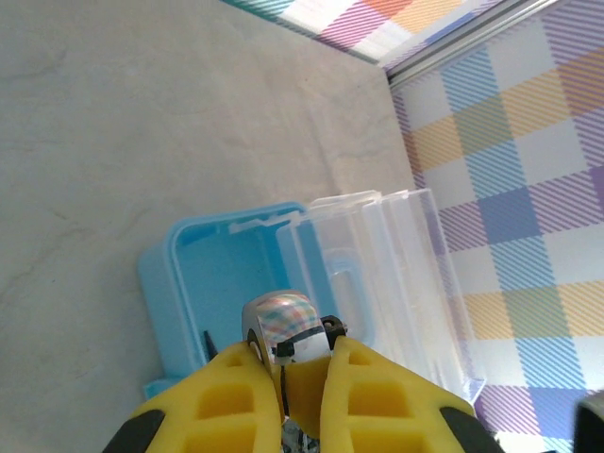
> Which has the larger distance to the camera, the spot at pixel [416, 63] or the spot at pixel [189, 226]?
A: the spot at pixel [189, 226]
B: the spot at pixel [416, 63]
B
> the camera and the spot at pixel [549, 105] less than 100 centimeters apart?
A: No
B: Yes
B
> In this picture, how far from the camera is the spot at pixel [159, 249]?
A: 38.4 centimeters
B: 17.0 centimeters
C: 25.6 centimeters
C
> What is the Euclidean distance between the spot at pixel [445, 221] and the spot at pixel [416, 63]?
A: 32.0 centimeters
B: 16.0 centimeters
A
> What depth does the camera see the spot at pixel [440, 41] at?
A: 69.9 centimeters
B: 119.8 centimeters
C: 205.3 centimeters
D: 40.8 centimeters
A
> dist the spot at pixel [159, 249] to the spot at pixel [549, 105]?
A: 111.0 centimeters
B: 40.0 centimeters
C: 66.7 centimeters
C
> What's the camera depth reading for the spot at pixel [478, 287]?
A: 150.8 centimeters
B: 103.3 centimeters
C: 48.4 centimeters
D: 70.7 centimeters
D
